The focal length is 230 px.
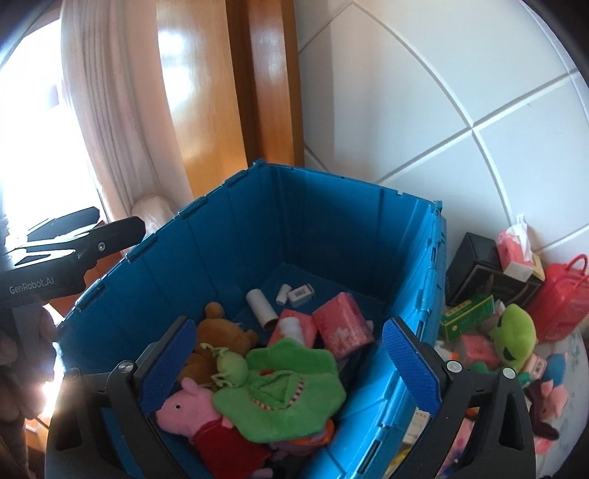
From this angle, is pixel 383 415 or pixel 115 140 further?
pixel 115 140

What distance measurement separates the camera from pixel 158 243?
12.73 inches

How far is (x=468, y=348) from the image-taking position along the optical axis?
13.99 inches

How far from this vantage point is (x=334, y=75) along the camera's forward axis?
17.03 inches

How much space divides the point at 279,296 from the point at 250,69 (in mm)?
579

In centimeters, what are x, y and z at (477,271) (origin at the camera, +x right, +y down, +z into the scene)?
(44.1, 4.6, 39.9)

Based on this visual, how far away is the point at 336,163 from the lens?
0.602 metres

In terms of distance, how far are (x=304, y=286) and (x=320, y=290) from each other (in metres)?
0.048

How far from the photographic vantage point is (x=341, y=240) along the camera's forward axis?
20.16 inches

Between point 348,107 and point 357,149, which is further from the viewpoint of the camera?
point 357,149

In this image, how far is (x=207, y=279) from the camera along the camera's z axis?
0.437m

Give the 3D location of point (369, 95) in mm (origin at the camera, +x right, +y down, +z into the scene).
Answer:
(192, -376, 431)

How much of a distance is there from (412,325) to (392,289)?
297 mm

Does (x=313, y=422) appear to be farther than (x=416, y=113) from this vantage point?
No

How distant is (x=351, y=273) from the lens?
0.551 metres

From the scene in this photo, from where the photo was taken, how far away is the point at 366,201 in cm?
42.2

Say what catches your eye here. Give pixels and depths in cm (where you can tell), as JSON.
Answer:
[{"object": "black box", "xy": [479, 273], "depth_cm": 39.9}, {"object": "pink pig toy", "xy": [199, 409], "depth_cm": 26.3}, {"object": "green carton", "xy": [468, 322], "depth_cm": 39.2}, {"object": "red toy suitcase", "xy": [563, 302]}, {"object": "green plush cloth", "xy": [284, 387], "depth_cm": 31.9}, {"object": "green frog plush", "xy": [514, 335]}]

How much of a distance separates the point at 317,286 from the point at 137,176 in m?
1.147
